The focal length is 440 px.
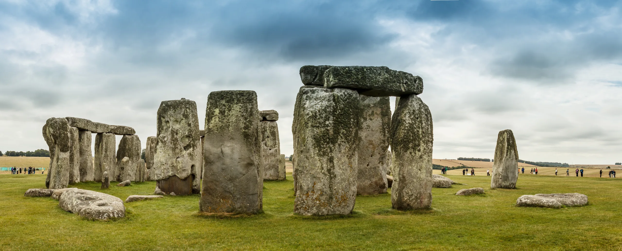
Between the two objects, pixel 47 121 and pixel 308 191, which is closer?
pixel 308 191

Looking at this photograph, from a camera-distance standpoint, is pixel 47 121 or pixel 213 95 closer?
pixel 213 95

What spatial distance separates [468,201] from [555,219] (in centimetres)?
395

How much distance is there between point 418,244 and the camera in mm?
7852

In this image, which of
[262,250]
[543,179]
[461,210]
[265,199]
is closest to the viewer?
[262,250]

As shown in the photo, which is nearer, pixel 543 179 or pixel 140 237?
pixel 140 237

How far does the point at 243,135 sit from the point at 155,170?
7.32 m

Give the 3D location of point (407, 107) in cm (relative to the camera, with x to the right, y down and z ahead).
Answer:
(248, -46, 1137)

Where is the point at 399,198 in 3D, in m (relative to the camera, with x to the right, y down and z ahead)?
(2.26, 1.85, 11.28)

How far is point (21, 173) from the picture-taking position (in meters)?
41.3

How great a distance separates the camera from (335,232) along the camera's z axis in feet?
28.5

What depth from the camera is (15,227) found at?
30.2 ft

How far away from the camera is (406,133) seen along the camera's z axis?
11.1 metres

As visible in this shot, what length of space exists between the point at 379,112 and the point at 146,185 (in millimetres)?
12674

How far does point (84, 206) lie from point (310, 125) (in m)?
5.71

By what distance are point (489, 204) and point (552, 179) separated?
62.8 feet

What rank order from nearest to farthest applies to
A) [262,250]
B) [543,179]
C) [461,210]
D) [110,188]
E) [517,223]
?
[262,250], [517,223], [461,210], [110,188], [543,179]

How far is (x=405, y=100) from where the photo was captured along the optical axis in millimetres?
11586

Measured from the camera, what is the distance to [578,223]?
946 centimetres

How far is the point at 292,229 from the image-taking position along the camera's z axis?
29.6 ft

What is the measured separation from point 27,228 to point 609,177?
3615 centimetres

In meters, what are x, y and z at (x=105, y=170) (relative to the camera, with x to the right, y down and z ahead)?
(-8.72, 1.91, 18.73)

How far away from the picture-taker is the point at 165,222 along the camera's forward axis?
10.0 metres
